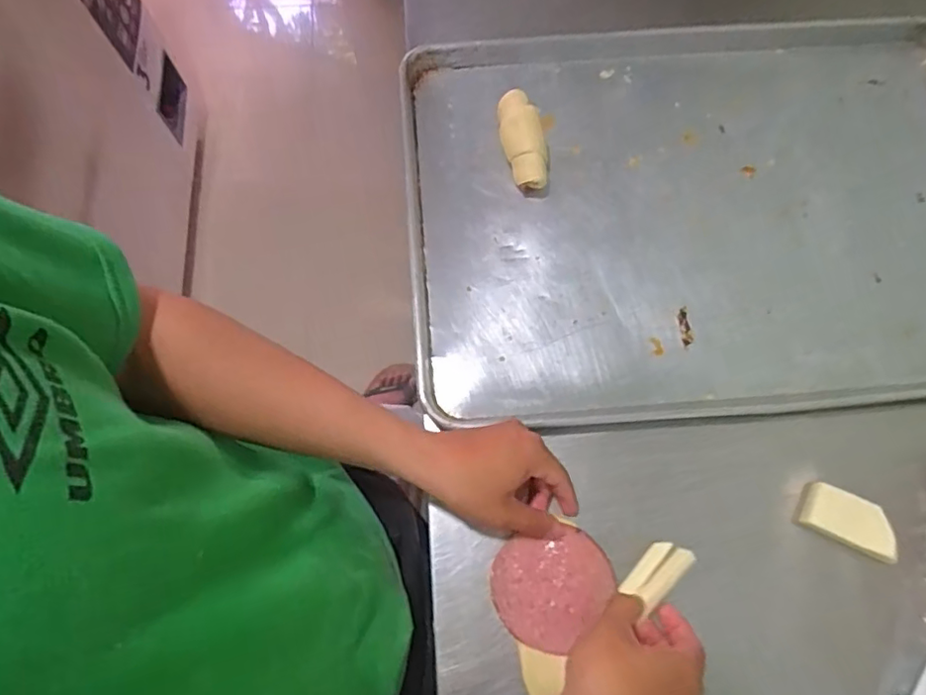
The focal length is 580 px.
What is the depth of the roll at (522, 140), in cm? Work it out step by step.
Edge pixels: (509, 90), (536, 191)
True size ≈ 10.6 cm
Size in pixels = √((536 − 509)² + (191 − 90)²) = 105 px
Distance = focal length × true size ÷ size in pixels = 580 × 10.6 ÷ 105 = 58.6 cm
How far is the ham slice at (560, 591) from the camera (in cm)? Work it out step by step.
Edge pixels: (569, 527), (568, 653)
True size ≈ 10.2 cm
Size in pixels = √((569 − 568)² + (653 − 527)²) = 126 px
Distance = focal length × true size ÷ size in pixels = 580 × 10.2 ÷ 126 = 47.0 cm
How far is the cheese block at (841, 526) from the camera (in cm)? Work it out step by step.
Edge pixels: (800, 497), (897, 541)
True size ≈ 9.1 cm
Size in pixels = √((897 − 800)² + (541 − 497)²) = 107 px
Distance = focal length × true size ÷ size in pixels = 580 × 9.1 ÷ 107 = 49.3 cm
